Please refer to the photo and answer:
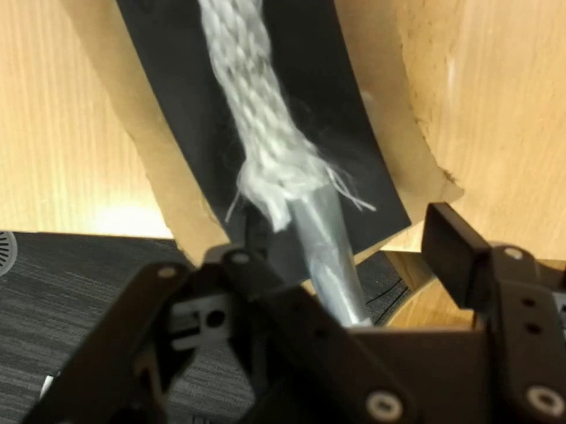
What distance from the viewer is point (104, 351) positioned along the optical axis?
8.5cm

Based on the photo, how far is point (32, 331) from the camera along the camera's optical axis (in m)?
1.180

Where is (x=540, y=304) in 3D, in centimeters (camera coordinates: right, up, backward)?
(5.7, -2.0, -9.5)

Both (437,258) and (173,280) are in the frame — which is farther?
(437,258)

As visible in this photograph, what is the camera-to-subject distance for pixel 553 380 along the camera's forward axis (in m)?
0.072

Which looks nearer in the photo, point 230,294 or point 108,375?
point 108,375

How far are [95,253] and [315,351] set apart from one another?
45.83 inches

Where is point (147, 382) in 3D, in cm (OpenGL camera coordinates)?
(-2.7, -3.4, -8.6)

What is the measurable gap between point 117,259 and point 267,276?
1116mm

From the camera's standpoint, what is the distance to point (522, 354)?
3.04 inches

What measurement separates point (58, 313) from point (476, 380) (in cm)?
128.7

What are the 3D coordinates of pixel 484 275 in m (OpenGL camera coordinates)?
(0.060, -0.019, -0.129)

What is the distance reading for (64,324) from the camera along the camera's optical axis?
117.5cm

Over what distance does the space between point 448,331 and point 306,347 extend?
1.40 inches

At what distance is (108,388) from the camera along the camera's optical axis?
0.251 feet

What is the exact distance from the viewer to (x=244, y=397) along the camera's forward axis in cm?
124.6

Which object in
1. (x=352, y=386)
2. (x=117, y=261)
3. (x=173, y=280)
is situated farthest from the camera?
(x=117, y=261)

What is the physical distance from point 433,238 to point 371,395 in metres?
0.113

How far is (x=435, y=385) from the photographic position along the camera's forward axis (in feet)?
0.264

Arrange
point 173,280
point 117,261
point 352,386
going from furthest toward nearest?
point 117,261 > point 173,280 > point 352,386

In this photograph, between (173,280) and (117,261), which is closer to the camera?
(173,280)

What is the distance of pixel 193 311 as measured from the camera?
112 mm
